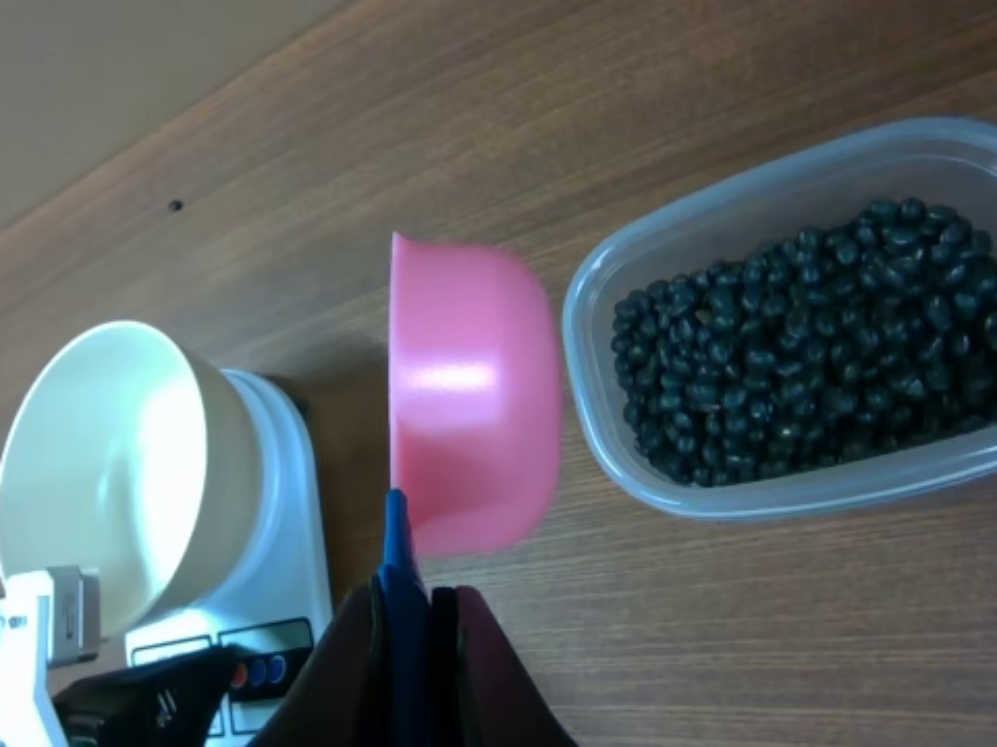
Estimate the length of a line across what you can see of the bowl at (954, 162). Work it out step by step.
Real size ≈ 12.1 cm
Opposite edges: (791, 156), (882, 499)
Apparent size = √((882 − 791)² + (499 − 156)²) = 355 px
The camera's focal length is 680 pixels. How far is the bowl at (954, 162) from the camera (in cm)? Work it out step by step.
Distance = focal length × real size / apparent size = 680 × 12.1 / 355 = 23.2 cm
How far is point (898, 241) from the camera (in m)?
0.242
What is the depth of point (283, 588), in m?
0.366
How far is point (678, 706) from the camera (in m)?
0.283
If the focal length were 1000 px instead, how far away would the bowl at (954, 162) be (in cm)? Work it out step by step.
Distance = focal length × real size / apparent size = 1000 × 12.1 / 355 = 34.1 cm
